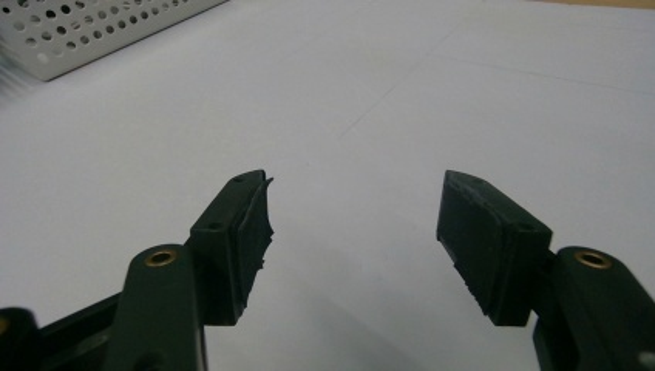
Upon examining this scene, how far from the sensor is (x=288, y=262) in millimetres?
163

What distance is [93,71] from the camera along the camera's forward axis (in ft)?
1.171

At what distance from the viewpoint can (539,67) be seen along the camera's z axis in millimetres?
259

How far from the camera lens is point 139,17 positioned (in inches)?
15.45

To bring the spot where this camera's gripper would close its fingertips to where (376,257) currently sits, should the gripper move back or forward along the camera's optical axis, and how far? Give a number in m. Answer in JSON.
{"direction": "forward", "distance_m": 0.047}

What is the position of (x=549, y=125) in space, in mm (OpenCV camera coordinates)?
(140, -37, 210)

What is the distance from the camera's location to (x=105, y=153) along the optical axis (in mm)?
247

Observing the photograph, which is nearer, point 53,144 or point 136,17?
point 53,144

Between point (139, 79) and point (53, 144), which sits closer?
point (53, 144)

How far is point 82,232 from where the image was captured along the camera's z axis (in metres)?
0.195

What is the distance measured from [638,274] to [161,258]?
0.179m

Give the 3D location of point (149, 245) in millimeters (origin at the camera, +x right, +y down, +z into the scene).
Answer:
(-97, 32, 182)

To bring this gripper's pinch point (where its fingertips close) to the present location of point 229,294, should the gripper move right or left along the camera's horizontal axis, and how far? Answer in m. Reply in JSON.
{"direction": "left", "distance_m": 0.030}

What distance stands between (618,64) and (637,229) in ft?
0.539

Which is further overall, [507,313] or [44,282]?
[44,282]

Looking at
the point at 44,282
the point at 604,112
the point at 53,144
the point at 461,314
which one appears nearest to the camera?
the point at 461,314

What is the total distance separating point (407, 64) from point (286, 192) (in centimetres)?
16.7

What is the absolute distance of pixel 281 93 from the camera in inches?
10.85

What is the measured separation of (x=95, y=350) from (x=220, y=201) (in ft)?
0.122

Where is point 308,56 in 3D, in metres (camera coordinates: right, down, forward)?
(-0.018, -0.122, 0.318)

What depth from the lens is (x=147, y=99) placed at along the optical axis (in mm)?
299

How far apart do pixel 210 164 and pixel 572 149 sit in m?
0.222

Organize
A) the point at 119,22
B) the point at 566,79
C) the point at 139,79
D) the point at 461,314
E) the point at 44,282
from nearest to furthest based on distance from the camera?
the point at 461,314
the point at 44,282
the point at 566,79
the point at 139,79
the point at 119,22

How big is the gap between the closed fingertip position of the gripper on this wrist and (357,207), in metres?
0.070

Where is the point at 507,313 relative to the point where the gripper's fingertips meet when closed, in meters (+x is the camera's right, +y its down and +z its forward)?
(0.033, 0.023, -0.036)

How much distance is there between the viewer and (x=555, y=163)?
0.614 feet

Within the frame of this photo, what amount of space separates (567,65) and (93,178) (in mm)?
357
